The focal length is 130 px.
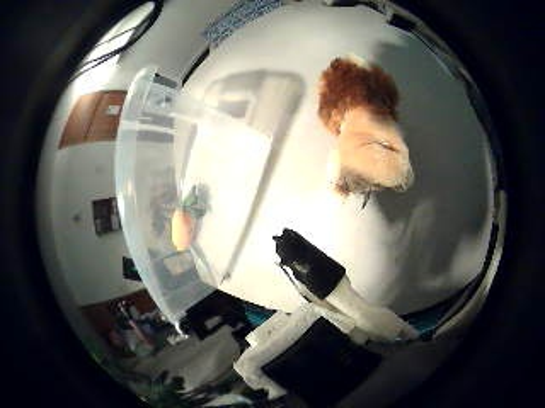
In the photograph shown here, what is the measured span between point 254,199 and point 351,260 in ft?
0.579

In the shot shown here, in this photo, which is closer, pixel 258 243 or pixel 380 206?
pixel 380 206

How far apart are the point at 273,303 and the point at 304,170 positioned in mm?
272

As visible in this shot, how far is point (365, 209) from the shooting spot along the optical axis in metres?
0.132

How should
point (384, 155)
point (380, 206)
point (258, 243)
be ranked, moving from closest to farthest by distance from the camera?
point (384, 155)
point (380, 206)
point (258, 243)

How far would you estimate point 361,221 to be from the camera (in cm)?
13.5

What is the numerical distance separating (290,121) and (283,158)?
5.7cm

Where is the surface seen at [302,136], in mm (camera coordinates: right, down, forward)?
(45, -88, 162)

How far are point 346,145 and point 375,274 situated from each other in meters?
0.170

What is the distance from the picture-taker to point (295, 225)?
0.184m

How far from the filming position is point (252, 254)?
241 millimetres

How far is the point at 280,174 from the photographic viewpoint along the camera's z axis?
7.41 inches

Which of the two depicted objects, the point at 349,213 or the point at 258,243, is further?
the point at 258,243

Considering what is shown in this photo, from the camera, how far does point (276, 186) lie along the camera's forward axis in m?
0.193

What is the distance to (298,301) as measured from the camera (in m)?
0.196

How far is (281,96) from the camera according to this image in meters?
0.167

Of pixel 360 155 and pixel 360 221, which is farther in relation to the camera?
pixel 360 221

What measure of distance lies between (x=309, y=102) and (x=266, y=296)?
36.3 cm

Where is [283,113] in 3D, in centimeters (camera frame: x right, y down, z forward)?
(2.1, -13.4, 17.1)

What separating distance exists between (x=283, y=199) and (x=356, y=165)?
121mm

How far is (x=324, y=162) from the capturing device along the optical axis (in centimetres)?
15.2

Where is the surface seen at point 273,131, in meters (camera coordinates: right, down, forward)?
(0.006, -0.108, 0.184)

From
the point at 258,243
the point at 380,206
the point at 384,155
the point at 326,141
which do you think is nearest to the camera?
the point at 384,155
